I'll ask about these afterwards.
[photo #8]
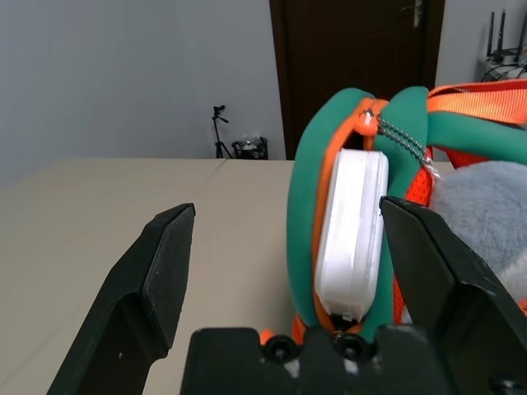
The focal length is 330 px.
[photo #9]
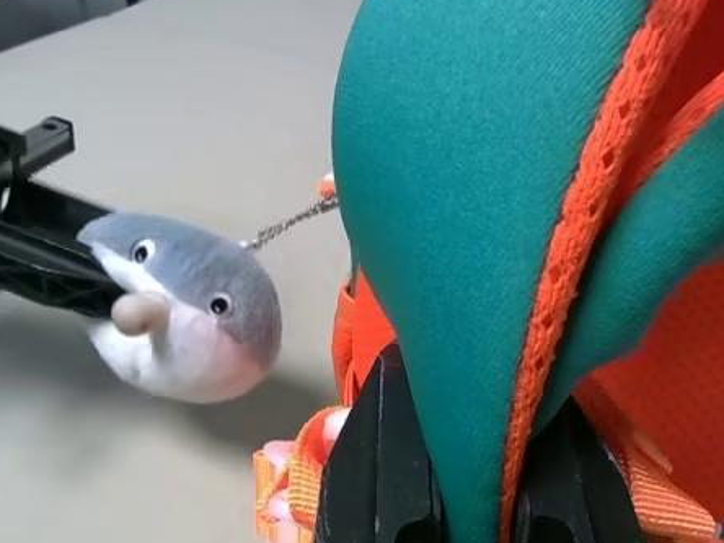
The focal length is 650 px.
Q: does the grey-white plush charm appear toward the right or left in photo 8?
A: Right.
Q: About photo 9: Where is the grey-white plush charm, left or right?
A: Left.
